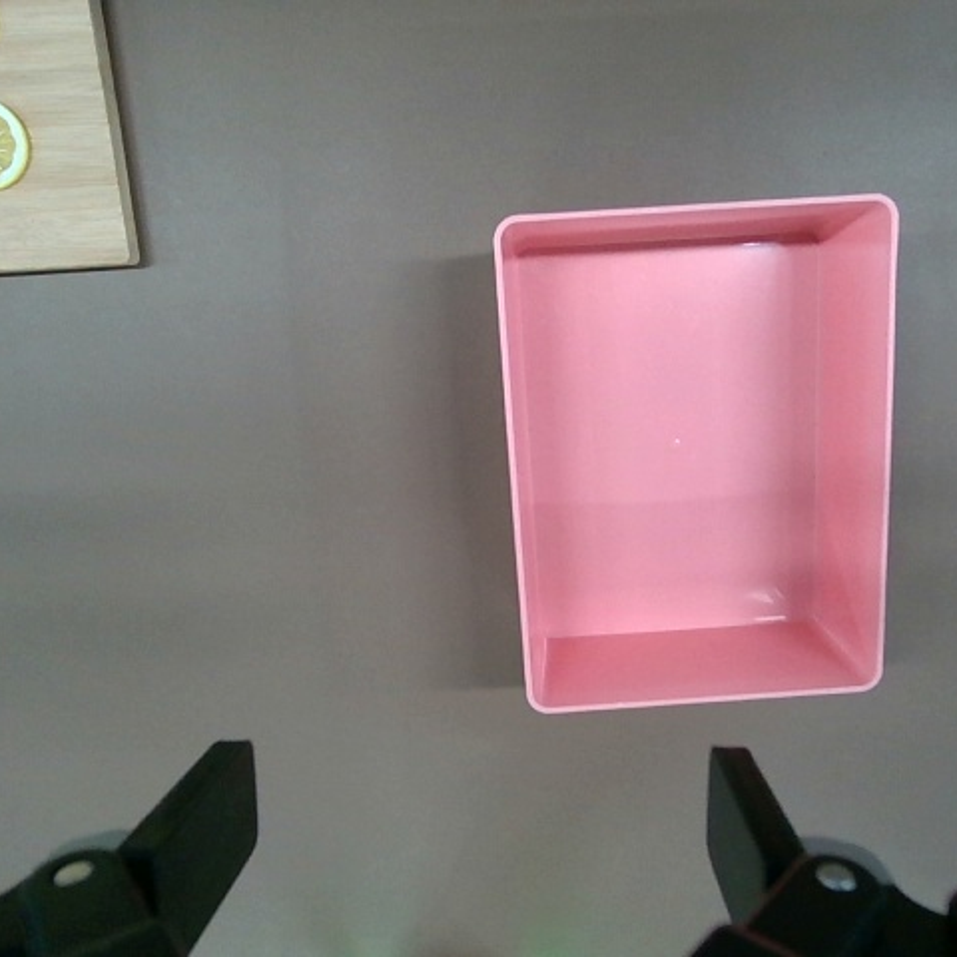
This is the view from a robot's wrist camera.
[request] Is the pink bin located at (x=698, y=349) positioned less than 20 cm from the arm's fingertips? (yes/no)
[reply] No
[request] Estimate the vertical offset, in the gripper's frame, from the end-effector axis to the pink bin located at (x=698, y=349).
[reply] Up: 10.9 cm
